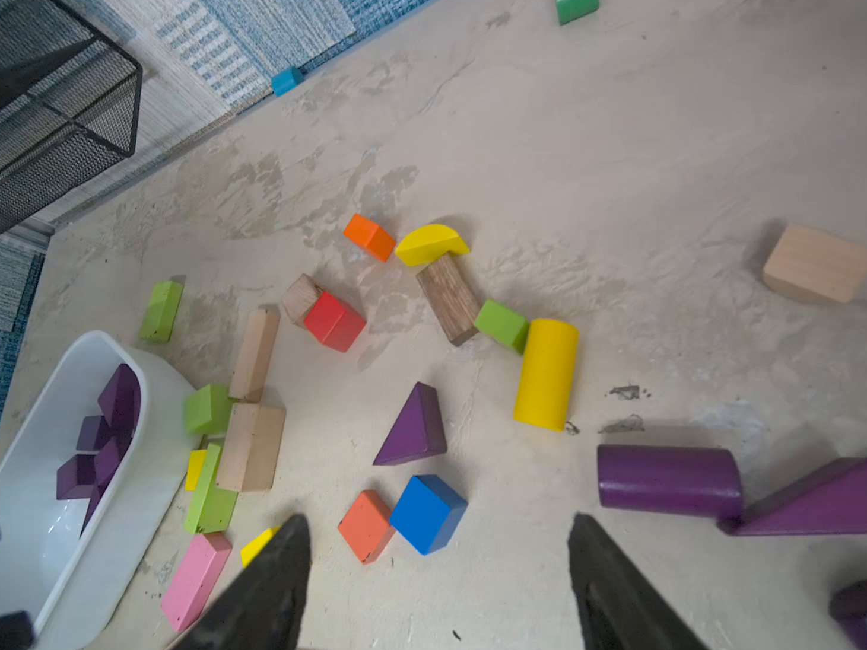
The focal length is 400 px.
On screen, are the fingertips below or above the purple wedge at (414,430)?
The fingertips appear below the purple wedge at (414,430) in the image.
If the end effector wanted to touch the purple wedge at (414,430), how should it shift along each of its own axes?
In the tool frame, the offset from the fingertips to the purple wedge at (414,430) is 1.8 centimetres left, 8.7 centimetres down and 13.7 centimetres forward.
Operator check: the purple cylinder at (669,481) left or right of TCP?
right
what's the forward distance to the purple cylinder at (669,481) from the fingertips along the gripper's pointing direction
7.7 centimetres or so.
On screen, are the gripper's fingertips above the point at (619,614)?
Yes.
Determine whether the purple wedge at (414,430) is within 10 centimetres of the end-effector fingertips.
no
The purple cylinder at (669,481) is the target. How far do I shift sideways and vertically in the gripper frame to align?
It's 10.9 centimetres right and 6.3 centimetres down in the gripper's frame.
